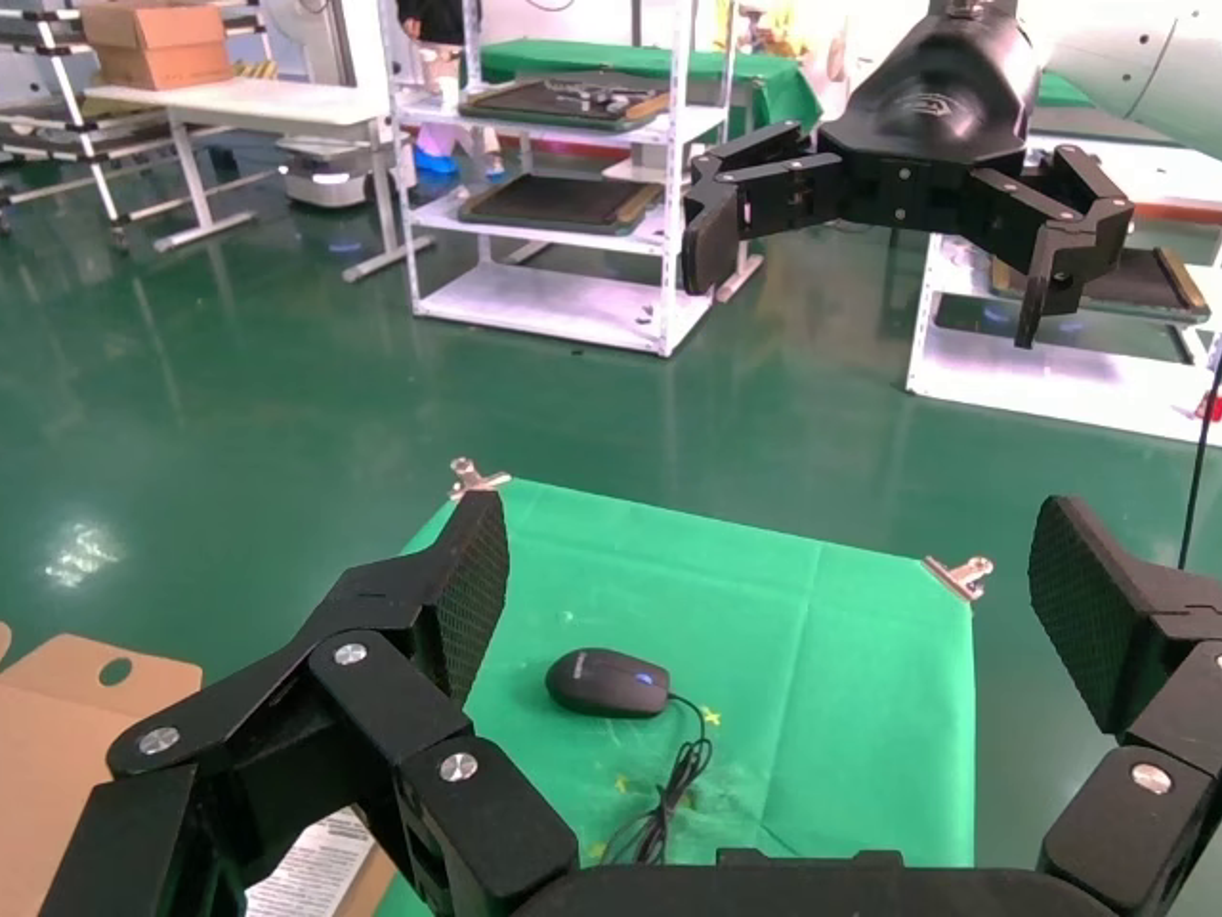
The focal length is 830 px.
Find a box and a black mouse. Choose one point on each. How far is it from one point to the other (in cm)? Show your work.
Box: pixel (16, 726), depth: about 69.0 cm
Black mouse: pixel (606, 682), depth: about 62.9 cm
Difference in the image plane: about 50.7 cm
Depth difference = 69.0 - 62.9 = 6.1 cm
Total distance = sqrt(difference in the image plane^2 + depth difference^2) = sqrt(50.7^2 + 6.1^2) = 51.1 cm
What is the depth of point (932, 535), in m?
1.836
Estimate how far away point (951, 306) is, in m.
2.789
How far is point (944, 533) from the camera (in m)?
1.838
